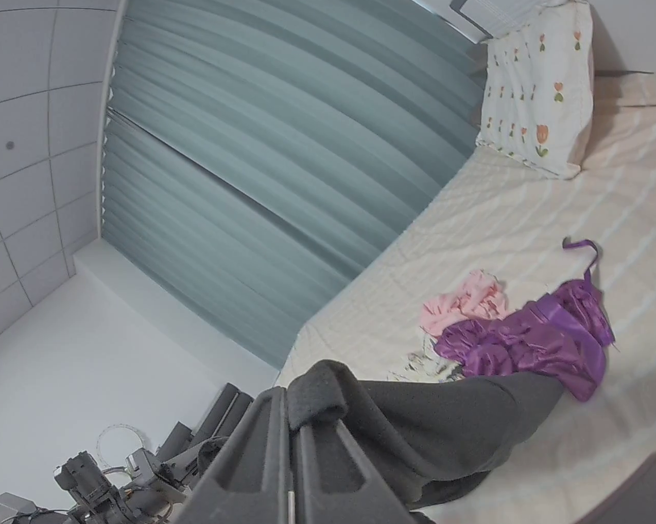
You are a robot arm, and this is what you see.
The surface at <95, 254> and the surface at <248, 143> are 2.5 m apart.
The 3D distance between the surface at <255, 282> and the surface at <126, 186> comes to 1.6 m.
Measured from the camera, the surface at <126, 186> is 2.1 m away.
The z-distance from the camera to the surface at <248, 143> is 1.6 m.
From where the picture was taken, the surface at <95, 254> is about 2.4 m away.
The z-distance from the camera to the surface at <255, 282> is 2.3 m.
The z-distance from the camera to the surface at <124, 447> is 1.8 m.
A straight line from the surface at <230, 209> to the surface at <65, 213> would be 1.9 m long.
